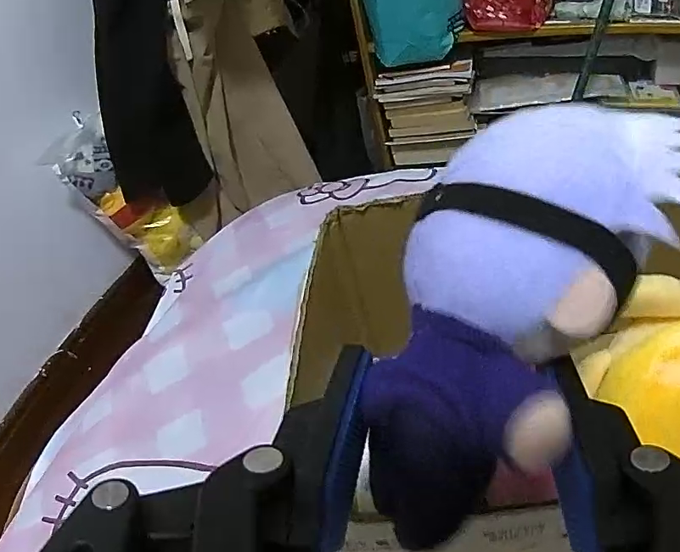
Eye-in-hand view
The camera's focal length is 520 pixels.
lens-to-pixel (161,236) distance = 105.8 centimeters
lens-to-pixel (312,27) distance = 104.4 centimeters
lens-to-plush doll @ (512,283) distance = 8.6 centimeters
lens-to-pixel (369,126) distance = 106.8 centimeters
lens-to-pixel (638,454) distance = 7.0 centimeters
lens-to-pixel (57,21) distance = 90.9 centimeters
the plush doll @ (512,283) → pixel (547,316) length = 0.9 centimeters
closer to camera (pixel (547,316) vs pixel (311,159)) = Pixel (547,316)
